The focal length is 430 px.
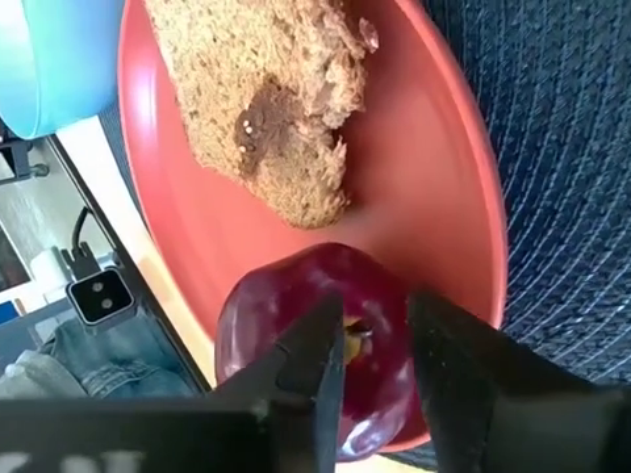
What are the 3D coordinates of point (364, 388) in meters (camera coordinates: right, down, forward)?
(0.013, 0.040, 0.113)

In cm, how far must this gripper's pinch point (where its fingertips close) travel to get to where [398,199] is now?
4.3

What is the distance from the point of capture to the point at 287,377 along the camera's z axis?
6.1 centimetres

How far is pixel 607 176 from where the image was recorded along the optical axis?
0.098m

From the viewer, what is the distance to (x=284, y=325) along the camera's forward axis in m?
0.117

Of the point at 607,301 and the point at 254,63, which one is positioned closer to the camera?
the point at 607,301

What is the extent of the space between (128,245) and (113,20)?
25.1 cm

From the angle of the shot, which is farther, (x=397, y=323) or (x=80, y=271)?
(x=80, y=271)

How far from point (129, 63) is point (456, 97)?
0.157 m

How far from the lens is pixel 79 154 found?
1.320 ft

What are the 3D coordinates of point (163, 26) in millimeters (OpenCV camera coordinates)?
(-53, -74, 150)

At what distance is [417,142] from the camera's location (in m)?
0.123

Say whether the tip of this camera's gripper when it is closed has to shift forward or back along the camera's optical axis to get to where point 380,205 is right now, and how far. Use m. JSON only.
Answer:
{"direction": "forward", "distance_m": 0.034}

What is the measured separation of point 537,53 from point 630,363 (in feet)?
0.272

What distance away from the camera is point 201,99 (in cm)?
16.6

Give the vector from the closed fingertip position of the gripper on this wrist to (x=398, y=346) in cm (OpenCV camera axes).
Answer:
(0.9, 1.2, 0.7)

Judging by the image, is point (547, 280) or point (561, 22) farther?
point (547, 280)

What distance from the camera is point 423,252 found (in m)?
0.136

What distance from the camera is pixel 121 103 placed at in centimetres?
19.9

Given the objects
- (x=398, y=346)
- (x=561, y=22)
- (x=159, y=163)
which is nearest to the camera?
(x=561, y=22)

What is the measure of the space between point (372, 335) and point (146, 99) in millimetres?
156

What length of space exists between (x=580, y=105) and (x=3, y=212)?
379.2cm

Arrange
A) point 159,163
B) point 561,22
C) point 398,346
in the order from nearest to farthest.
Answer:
point 561,22 → point 398,346 → point 159,163

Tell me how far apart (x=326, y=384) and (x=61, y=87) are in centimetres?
18.5

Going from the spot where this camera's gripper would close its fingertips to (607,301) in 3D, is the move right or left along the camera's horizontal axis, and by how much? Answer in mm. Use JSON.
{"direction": "right", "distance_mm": 62}

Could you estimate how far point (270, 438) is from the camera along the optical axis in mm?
35

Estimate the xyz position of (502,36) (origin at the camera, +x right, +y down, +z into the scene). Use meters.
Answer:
(0.047, -0.050, 0.104)
